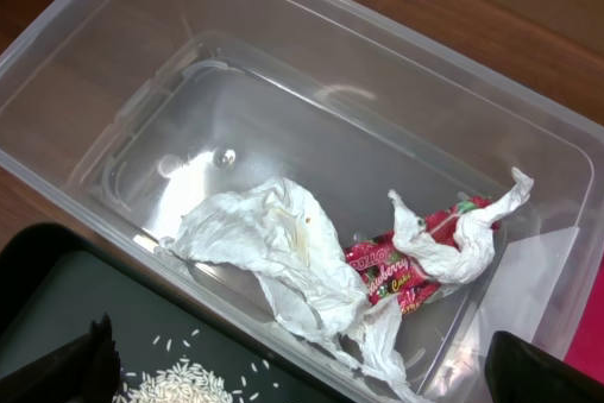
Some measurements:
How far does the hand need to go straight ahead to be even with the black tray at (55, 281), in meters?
0.154 m.
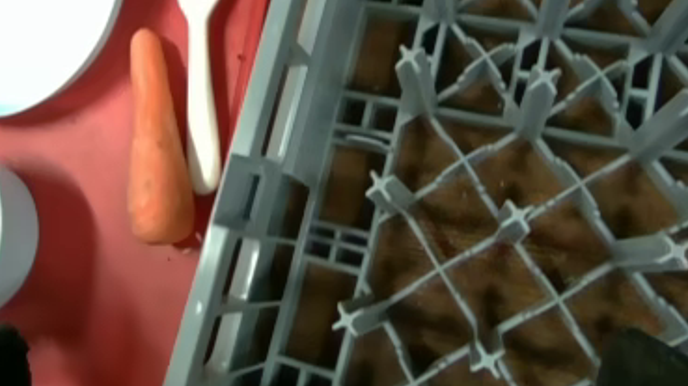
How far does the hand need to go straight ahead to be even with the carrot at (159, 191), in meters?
0.206 m.
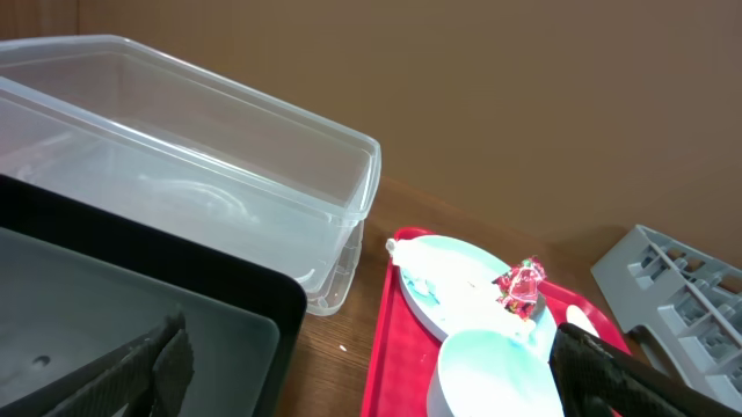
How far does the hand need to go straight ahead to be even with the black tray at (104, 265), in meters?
0.162 m.
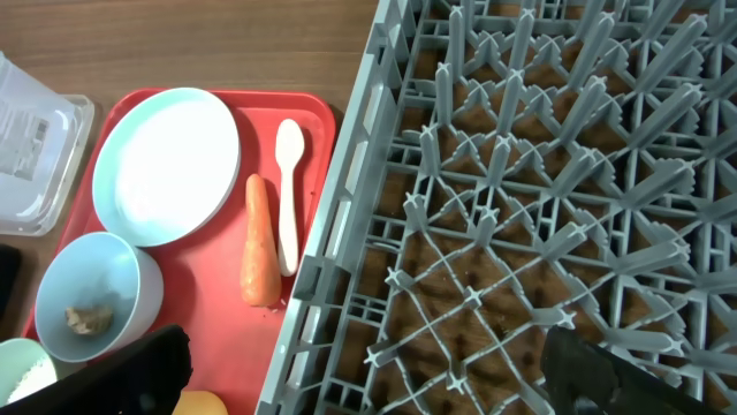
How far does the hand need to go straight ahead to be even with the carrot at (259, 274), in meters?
0.197 m.
